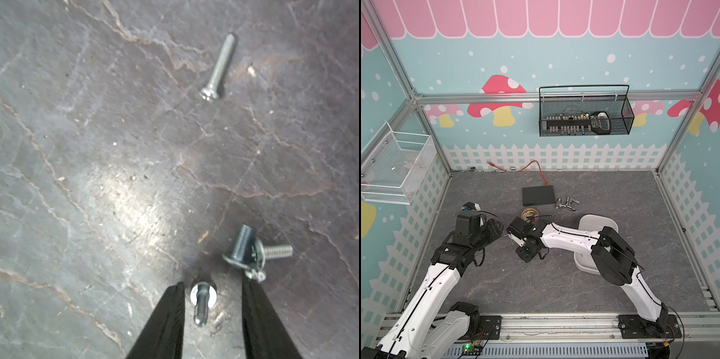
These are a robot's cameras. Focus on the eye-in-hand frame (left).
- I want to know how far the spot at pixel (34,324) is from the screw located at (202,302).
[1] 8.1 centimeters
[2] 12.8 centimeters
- [1] 8.1 centimeters
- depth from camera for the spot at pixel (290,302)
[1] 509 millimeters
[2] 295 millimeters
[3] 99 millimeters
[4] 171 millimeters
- [3] 99 millimeters
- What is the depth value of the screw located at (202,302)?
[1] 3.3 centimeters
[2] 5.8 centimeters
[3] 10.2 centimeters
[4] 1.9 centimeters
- [3] 10.2 centimeters
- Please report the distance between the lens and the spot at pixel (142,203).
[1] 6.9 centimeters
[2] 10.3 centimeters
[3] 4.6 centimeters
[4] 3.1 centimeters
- [2] 10.3 centimeters
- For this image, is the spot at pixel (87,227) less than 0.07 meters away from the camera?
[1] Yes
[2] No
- [2] No
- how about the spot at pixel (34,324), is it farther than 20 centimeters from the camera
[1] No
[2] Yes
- [1] No
